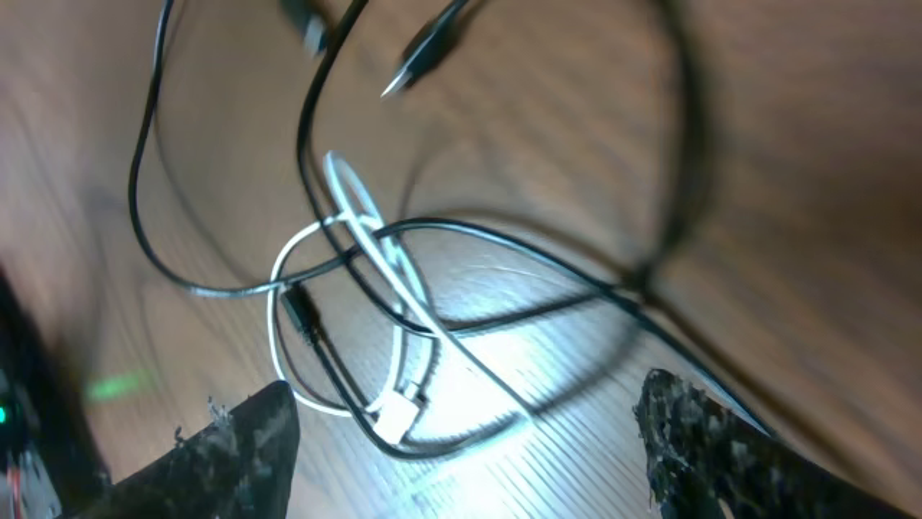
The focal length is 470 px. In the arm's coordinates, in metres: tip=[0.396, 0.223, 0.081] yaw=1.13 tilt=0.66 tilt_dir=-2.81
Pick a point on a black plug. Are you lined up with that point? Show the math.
Black plug: at (430, 45)
Going straight down, the gripper lands at: (570, 359)
Gap right in the picture ≈ -0.054 m
Gap up in the picture ≈ 0.123 m
Picture right, in the arm's axes = (cos(yaw), sin(yaw)) = (cos(1.13), sin(1.13)) = (0.427, 0.904)
Picture up, in the arm's axes = (-sin(yaw), cos(yaw)) = (-0.904, 0.427)
Move = gap right * picture right + gap up * picture up = -0.054 * (0.427, 0.904) + 0.123 * (-0.904, 0.427) = (-0.134, 0.004) m
Target = tip + move = (0.396, 0.223) + (-0.134, 0.004) = (0.262, 0.227) m
Distance to move = sqrt((-0.134)^2 + 0.004^2) = 0.134 m
Lined up (within 0.02 m)? 0.134 >= 0.02, so no
